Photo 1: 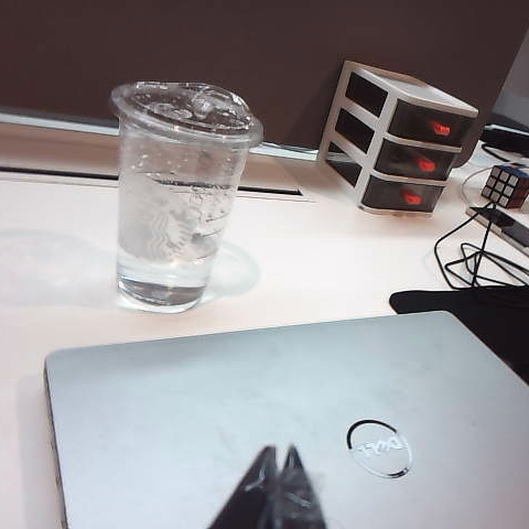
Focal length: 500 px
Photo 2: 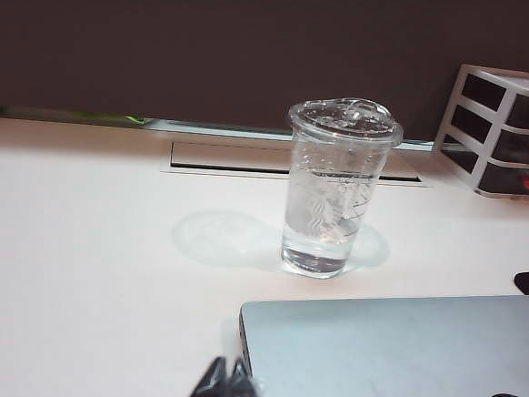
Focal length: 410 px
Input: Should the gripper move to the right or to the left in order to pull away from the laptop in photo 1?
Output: right
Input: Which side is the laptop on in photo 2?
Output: right
